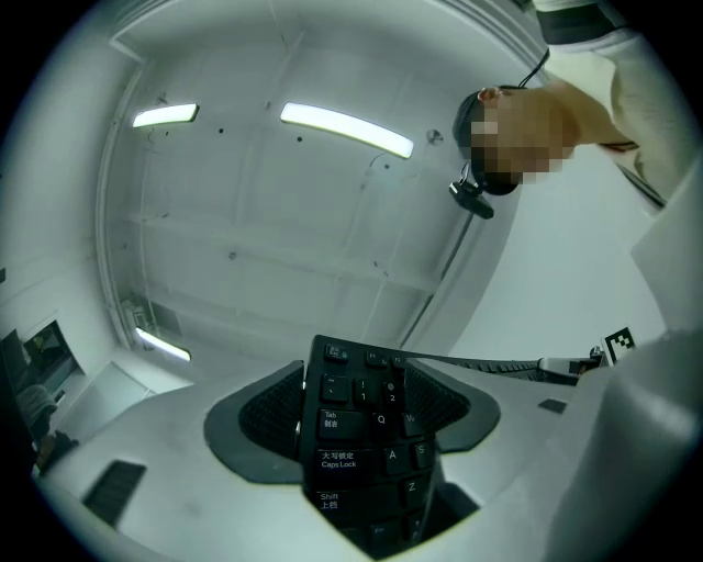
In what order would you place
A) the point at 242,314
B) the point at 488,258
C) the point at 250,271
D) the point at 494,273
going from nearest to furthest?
the point at 494,273
the point at 488,258
the point at 250,271
the point at 242,314

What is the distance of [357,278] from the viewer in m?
2.30

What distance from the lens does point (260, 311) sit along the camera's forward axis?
235.1 cm

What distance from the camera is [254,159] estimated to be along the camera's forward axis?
4.982 feet

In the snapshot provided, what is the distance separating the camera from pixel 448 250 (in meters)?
2.25

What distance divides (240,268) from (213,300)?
0.83 meters

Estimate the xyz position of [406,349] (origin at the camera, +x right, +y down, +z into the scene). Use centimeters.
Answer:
(93.5, 126.5, 274.3)

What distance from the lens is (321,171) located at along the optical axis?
169.4 centimetres

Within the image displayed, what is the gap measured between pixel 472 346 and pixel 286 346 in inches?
106.23

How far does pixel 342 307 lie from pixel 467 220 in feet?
7.36

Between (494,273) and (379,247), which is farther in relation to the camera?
(379,247)

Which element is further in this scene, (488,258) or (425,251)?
(425,251)

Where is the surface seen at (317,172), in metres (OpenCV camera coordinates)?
(-0.417, -1.218, 1.694)

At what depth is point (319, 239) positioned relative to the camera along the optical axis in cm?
202.6

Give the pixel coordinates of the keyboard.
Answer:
[356, 439]

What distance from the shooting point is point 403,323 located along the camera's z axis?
2771 millimetres

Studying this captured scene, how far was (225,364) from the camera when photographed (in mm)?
2374

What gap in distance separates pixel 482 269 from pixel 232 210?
10.500 feet
